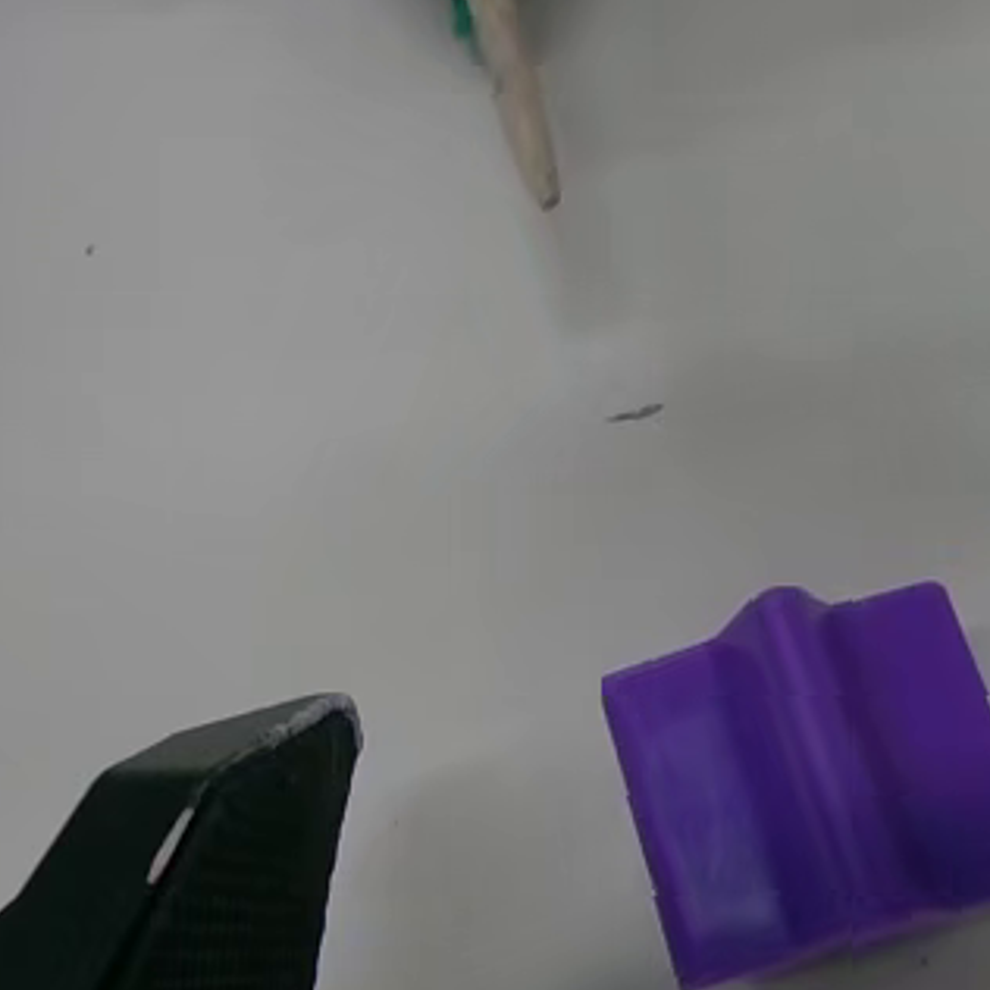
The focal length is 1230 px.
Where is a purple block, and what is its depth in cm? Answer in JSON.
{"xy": [831, 781], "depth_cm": 9.4}
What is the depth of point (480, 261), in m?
0.15
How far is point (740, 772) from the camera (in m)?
0.10
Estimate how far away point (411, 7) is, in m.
0.16
